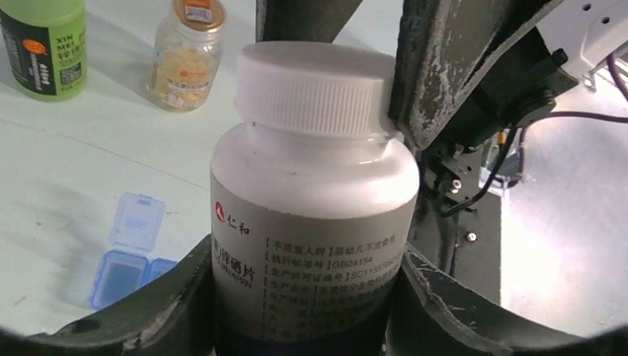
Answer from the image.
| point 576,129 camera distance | 630 mm |
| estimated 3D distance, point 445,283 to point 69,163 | 303 mm |
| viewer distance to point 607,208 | 574 mm |
